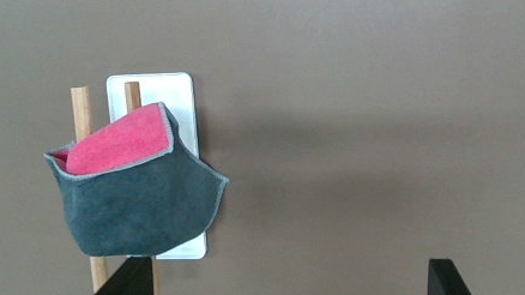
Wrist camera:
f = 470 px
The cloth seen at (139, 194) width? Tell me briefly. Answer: roughly 5.8 in
